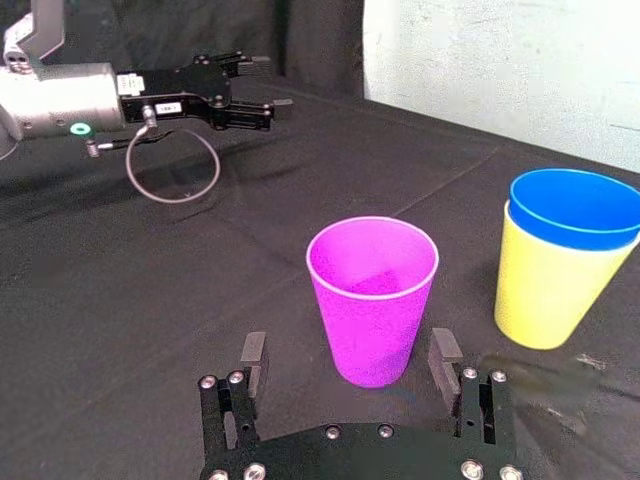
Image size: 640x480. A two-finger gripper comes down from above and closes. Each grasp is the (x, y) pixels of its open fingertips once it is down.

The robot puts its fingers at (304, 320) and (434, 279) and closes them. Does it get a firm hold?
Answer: Yes

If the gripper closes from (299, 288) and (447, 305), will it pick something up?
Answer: Yes

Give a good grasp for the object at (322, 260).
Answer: [[292, 294], [452, 299]]

